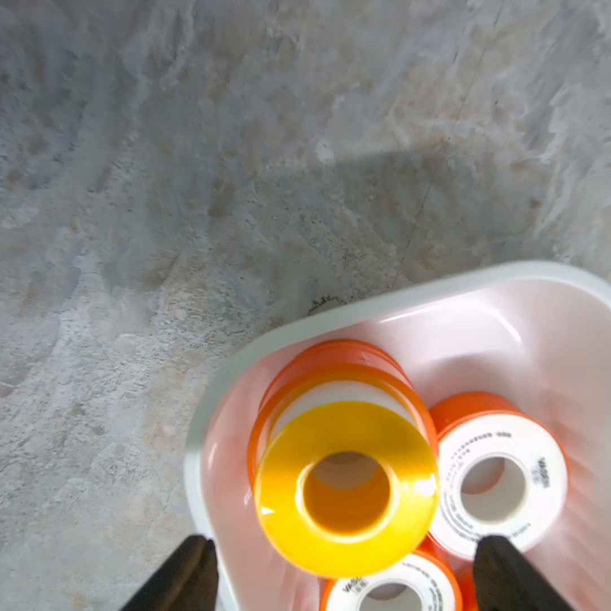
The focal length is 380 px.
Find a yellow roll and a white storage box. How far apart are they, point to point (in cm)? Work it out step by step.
Yellow roll: pixel (320, 495), depth ≈ 12.8 cm
White storage box: pixel (527, 330), depth ≈ 18.6 cm
Gap across the image ≈ 11.1 cm
Depth gap = 18.6 − 12.8 = 5.8 cm
Straight-line distance = √(gap across the image² + depth gap²) = √(11.1² + 5.8²) = 12.5 cm
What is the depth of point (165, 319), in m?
0.181
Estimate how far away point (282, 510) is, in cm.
12.2
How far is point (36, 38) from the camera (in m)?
0.158
